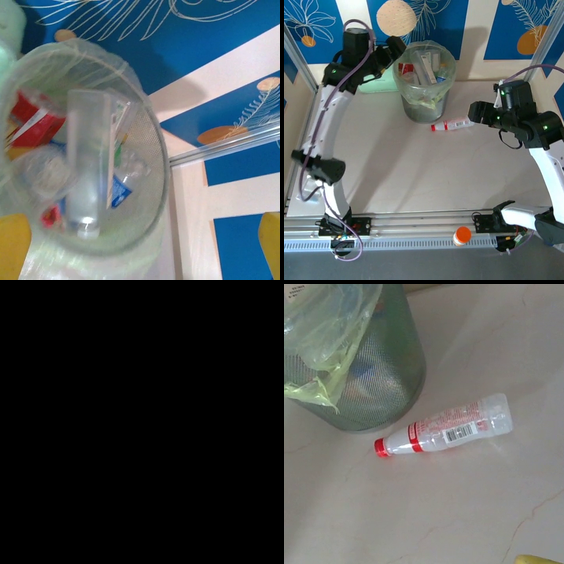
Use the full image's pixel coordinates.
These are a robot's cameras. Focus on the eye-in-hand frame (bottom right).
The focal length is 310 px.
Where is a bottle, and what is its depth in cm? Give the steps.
Location: (444, 427)
Edge pixels: (374, 447), (509, 411)
Apparent size = √((509 - 374)² + (447 - 411)²) = 140 px
Actual size ≈ 20.2 cm
Distance from the camera = focal length · actual size / apparent size = 310 · 20.2 / 140 = 44.7 cm
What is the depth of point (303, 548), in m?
0.504
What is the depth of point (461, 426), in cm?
41.9
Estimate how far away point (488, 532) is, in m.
0.417
